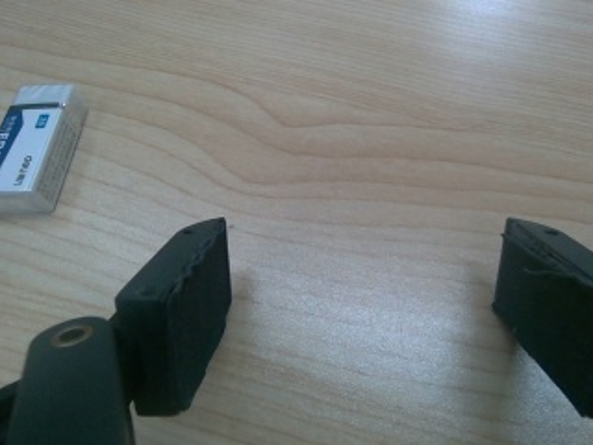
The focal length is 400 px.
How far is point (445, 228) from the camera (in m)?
0.12
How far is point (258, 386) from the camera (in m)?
0.10
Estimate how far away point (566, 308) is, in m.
0.07
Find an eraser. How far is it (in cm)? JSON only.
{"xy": [26, 151], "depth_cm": 11.6}
